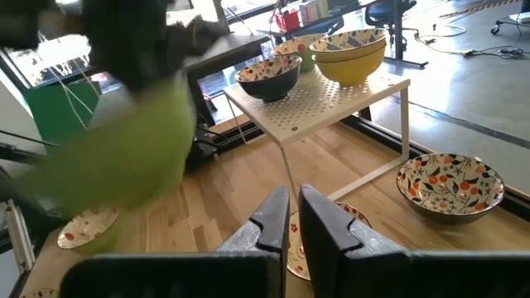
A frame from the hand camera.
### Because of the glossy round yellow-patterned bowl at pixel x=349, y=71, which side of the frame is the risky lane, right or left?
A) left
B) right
B

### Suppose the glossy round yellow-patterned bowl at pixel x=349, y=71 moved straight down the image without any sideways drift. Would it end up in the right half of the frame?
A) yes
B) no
A

